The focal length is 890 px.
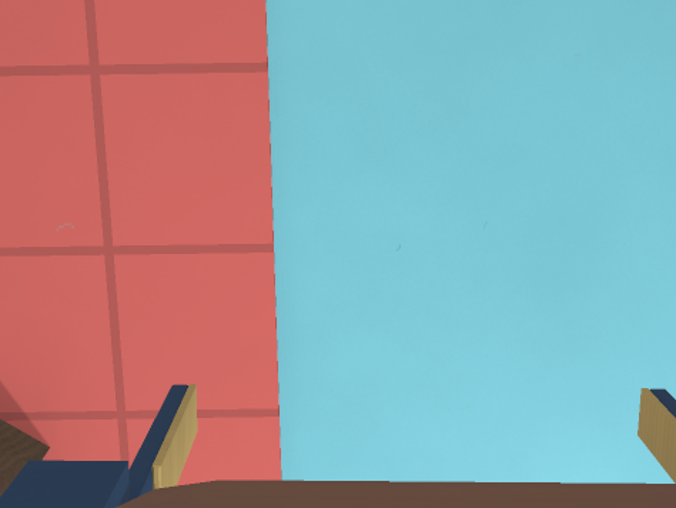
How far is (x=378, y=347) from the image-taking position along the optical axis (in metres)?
0.263

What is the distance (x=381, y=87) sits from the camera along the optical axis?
24.4 centimetres

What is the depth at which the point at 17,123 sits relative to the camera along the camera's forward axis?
0.245 meters

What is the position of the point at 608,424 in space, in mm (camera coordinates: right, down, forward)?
(82, 52, 270)

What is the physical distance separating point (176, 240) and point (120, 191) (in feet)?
0.068

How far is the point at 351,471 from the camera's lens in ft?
0.898

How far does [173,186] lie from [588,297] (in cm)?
12.4

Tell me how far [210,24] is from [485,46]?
0.075 metres

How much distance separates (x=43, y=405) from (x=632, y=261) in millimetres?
179

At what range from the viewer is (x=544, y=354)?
10.40 inches

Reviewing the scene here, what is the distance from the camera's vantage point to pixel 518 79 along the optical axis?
24.3 centimetres

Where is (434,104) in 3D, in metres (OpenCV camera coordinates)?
(0.027, -0.041, 0.245)

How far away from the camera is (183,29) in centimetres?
23.9

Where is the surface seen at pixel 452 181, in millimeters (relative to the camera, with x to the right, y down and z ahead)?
(32, -20, 251)

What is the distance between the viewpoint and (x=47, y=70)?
0.792 ft

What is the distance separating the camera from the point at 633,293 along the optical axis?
25.9 centimetres
